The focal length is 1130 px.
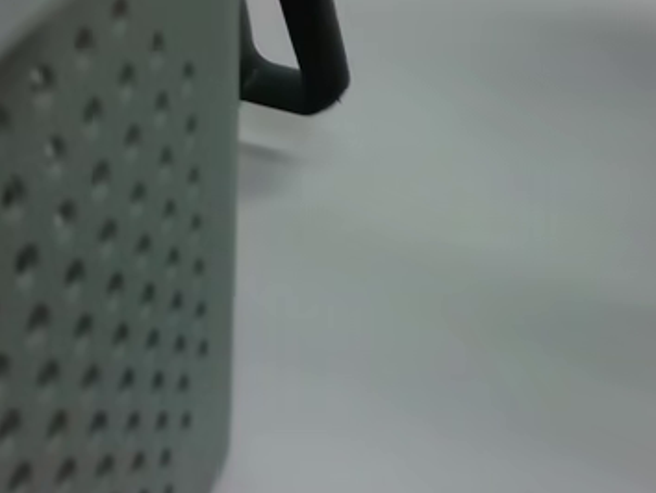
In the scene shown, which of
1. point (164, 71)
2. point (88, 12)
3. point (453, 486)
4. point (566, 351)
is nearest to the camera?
point (88, 12)

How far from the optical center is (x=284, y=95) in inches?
14.17

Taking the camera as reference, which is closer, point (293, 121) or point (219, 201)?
point (219, 201)

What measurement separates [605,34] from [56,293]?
343mm

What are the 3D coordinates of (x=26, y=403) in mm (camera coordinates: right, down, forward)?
(-40, 21, 150)

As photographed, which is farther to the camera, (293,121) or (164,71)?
(293,121)

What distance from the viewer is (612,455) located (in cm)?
27.6

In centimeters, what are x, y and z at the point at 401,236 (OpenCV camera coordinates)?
(2.2, -0.3, 34.5)

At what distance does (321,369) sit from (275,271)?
43 mm

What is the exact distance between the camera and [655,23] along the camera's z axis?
0.457 metres

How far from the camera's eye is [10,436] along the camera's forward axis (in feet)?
0.486

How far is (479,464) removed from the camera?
10.76 inches

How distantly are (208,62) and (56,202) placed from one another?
5.1cm

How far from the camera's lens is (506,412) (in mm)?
287

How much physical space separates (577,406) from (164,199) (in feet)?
0.486

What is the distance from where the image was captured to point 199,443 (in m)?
0.228

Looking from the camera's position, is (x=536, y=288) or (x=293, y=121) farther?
(x=293, y=121)

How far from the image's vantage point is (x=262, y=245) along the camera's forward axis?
13.38 inches

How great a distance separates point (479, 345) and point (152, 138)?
0.156 metres

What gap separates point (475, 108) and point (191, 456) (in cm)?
21.5

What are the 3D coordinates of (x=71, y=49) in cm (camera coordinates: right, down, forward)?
(-3.2, -2.5, 14.1)

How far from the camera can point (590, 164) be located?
1.234 feet

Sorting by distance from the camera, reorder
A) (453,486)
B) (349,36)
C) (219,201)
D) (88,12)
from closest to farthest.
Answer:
1. (88,12)
2. (219,201)
3. (453,486)
4. (349,36)
